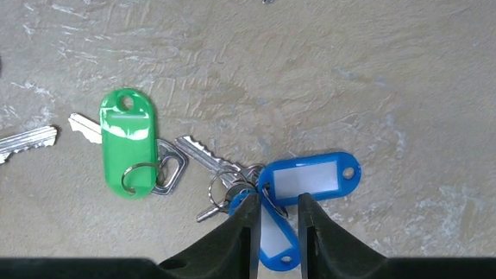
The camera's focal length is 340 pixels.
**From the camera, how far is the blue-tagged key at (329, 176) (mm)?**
158mm

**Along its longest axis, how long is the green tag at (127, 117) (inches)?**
1.9in

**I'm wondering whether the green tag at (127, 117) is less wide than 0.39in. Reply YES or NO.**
NO

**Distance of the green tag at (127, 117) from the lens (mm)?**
143mm

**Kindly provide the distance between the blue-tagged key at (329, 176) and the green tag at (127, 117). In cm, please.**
9.2cm

